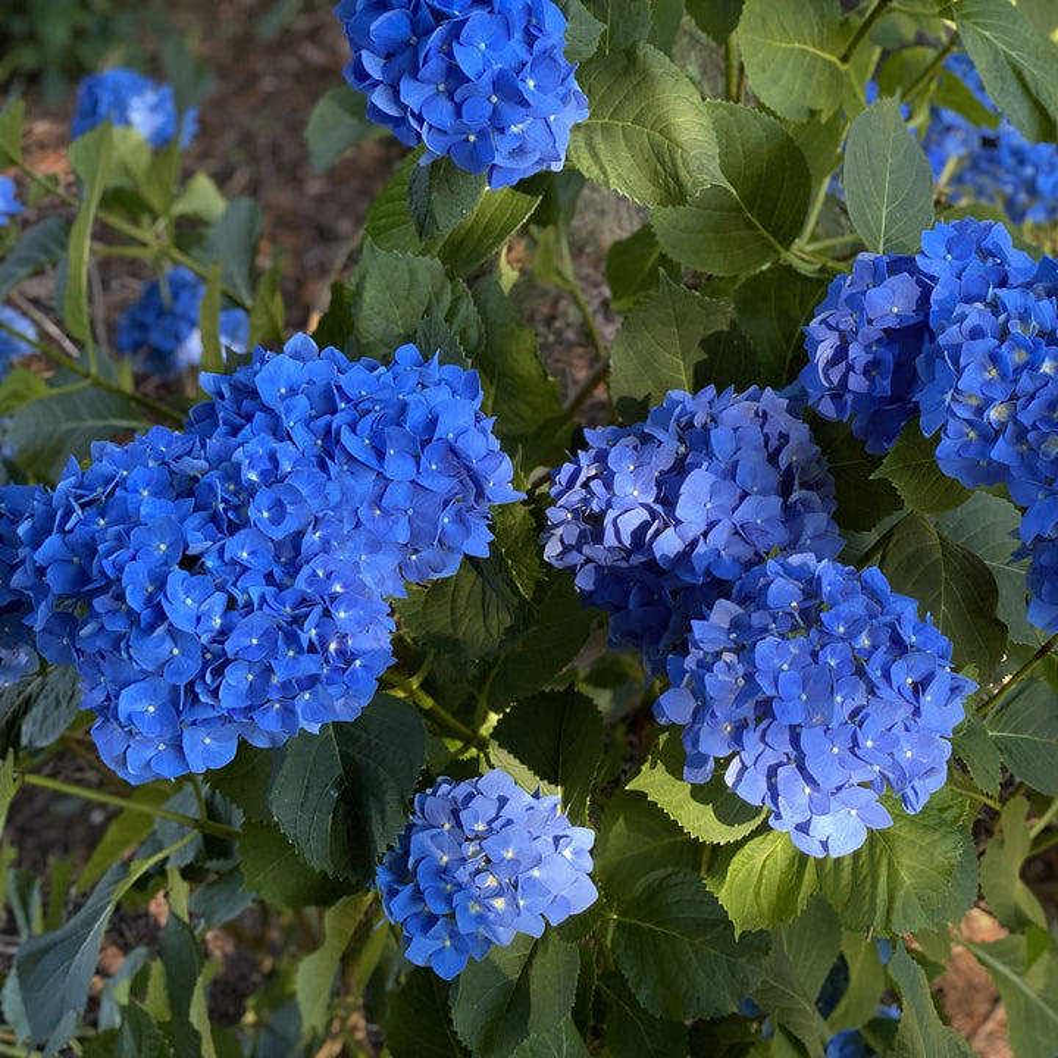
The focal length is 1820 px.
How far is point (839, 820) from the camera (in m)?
0.73
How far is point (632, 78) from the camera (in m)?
0.82
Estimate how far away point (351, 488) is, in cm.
72.4
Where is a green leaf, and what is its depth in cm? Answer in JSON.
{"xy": [83, 225], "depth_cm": 104.1}
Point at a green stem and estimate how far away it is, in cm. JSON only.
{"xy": [134, 807], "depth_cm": 95.4}
